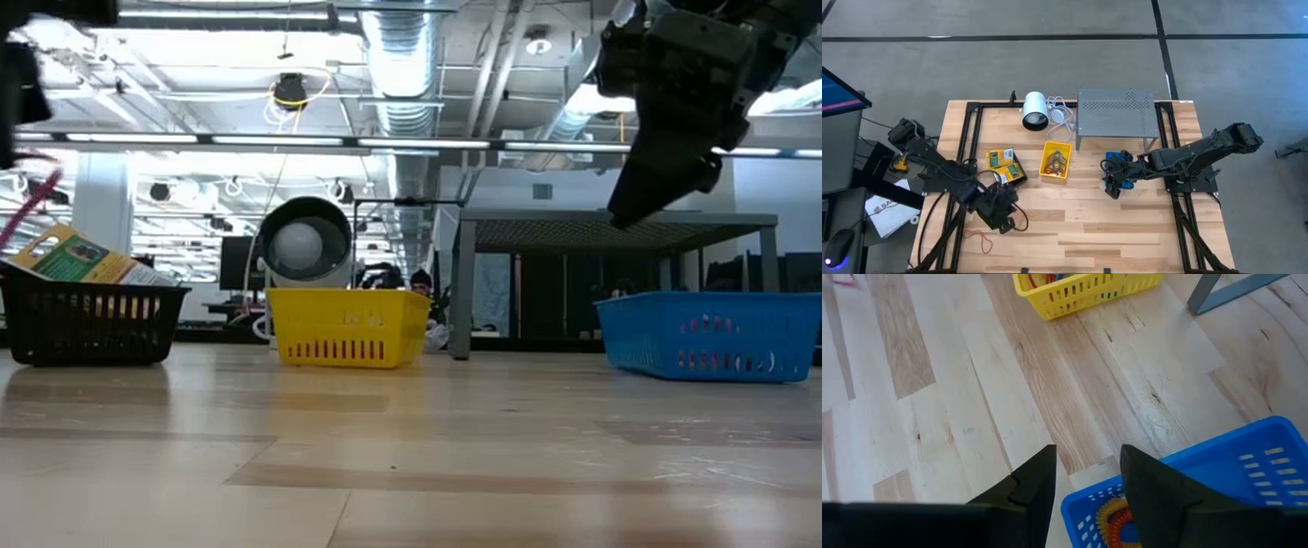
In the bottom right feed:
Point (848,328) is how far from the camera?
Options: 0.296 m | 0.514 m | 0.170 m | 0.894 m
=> 0.296 m
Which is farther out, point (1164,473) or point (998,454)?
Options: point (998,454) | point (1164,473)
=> point (998,454)
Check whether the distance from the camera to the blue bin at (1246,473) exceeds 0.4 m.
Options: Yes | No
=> No
